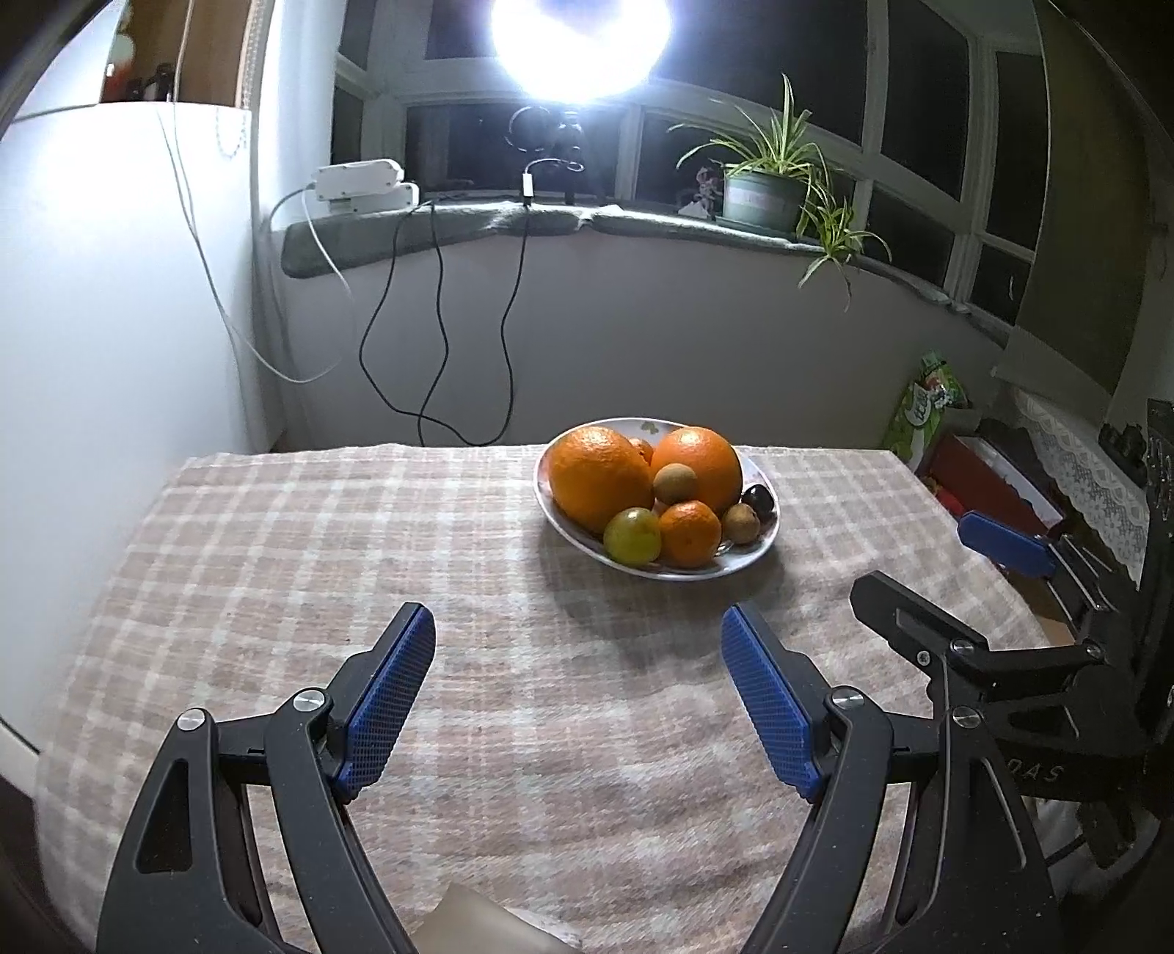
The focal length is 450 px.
Input: The green fruit near (633, 531) less wide than 1 cm? (Y/N)
Output: N.
Input: How far is the white floral plate near (731, 558) to the green fruit near (633, 531) (centimetres)?
Output: approx 7.3 cm
Input: What depth would a depth sensor at the camera report for the white floral plate near (731, 558) (centimetres)?
Output: 27.1 cm or so.
Input: Which object lies further away from the lens, the potted plant near (768, 183) or the green fruit near (633, 531)?
Output: The potted plant is the more distant one.
